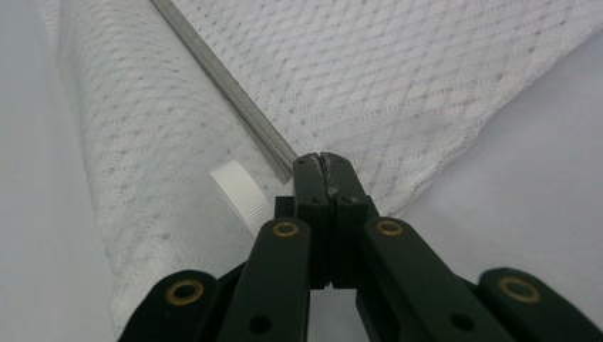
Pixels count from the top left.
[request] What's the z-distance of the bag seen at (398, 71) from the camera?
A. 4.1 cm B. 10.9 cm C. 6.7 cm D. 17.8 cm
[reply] B.
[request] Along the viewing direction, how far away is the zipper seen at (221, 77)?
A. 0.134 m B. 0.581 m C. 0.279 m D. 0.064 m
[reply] A.
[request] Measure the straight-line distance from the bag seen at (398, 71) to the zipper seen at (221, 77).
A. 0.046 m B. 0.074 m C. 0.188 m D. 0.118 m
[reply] B.
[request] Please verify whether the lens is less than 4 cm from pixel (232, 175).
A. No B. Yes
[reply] A.
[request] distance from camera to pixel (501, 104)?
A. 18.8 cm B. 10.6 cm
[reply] B.
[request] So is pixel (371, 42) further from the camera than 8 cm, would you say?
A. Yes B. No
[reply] A.
